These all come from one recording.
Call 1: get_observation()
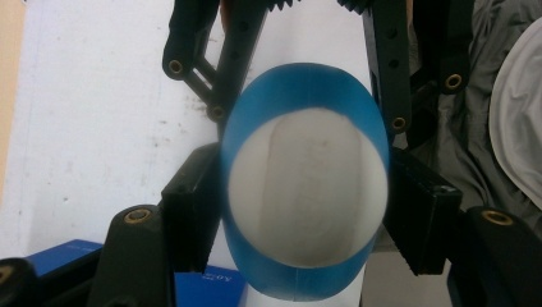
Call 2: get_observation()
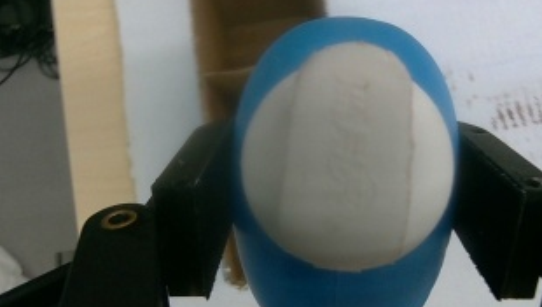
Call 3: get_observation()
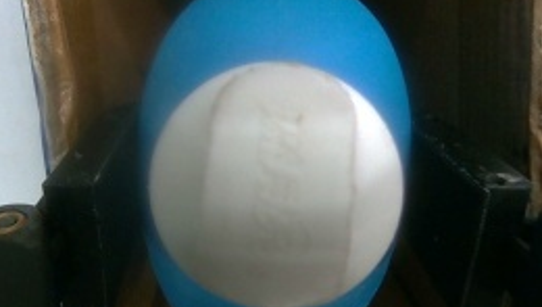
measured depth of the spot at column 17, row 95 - 24.6 cm
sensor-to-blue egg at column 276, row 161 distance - 6.9 cm
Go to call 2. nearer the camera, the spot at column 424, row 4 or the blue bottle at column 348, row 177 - the blue bottle at column 348, row 177
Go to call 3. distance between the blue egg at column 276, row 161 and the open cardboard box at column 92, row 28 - 6.7 cm
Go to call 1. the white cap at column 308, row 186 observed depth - 6.5 cm
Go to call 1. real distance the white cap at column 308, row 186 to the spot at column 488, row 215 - 4.6 cm
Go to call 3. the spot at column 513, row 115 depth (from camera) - 8.8 cm
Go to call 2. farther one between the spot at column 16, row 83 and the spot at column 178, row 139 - the spot at column 16, row 83
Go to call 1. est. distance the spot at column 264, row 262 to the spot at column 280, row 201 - 2.4 cm
